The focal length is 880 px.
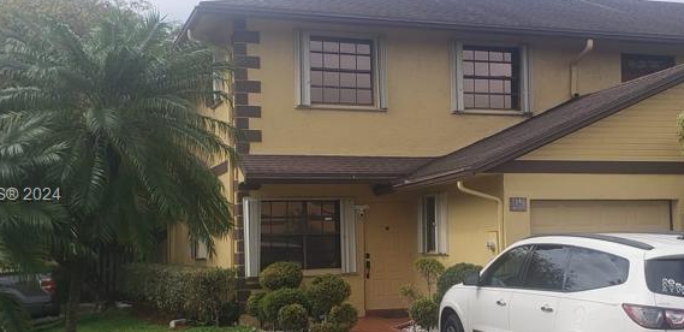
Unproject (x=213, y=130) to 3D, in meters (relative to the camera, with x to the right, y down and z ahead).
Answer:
(-1.32, -0.36, 9.27)

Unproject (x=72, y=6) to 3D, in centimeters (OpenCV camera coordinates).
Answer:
(-663, -393, 2270)

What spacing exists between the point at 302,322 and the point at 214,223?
4181 mm

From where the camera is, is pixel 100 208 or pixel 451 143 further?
pixel 451 143

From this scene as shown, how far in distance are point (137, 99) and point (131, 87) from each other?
120 mm

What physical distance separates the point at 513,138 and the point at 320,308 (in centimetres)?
410

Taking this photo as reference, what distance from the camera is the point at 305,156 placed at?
49.9 ft

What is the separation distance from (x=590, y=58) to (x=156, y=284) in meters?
9.24

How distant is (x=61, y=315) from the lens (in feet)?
63.0

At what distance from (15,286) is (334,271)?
27.4ft

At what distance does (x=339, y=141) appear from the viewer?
15.5 metres

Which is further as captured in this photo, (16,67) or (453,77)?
(453,77)

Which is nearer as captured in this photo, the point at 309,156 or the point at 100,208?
the point at 100,208

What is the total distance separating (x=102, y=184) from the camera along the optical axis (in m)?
8.00

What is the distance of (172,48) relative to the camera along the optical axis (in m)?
8.54

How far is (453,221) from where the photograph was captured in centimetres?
1472

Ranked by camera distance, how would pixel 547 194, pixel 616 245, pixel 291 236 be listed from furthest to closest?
pixel 291 236 > pixel 547 194 > pixel 616 245

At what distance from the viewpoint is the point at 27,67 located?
26.8 ft

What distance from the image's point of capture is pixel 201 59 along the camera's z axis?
8558 mm

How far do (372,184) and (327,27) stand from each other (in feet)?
9.71

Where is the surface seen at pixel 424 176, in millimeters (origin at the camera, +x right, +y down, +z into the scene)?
(1360, 167, 14345)

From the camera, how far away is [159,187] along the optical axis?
26.3 ft

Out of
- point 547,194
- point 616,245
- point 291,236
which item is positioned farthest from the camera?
point 291,236
